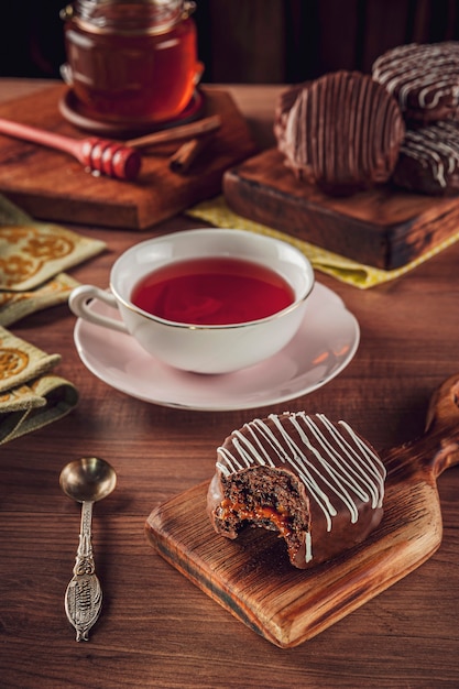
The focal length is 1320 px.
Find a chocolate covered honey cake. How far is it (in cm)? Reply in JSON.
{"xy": [297, 484], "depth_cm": 54.7}
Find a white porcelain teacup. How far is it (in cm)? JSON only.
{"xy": [193, 307], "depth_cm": 66.0}
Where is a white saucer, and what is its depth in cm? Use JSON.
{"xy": [228, 389], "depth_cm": 64.2}
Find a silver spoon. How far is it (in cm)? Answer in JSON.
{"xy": [84, 578], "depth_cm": 54.4}
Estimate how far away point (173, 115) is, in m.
0.921
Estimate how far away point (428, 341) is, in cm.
70.2
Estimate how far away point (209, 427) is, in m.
0.635
